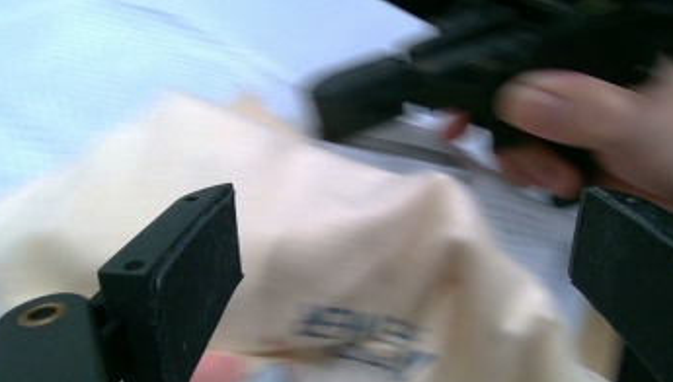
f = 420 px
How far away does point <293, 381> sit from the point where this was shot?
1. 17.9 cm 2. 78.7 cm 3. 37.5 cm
1. 17.9 cm
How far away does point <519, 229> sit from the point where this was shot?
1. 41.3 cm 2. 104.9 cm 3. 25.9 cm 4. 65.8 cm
3. 25.9 cm
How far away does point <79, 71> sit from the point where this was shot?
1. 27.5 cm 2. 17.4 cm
1. 27.5 cm
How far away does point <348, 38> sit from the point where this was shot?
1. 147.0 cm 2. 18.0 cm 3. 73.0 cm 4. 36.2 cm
4. 36.2 cm
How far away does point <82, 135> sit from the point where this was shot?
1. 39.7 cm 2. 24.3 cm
2. 24.3 cm
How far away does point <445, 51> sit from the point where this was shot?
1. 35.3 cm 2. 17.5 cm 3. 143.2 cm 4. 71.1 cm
2. 17.5 cm
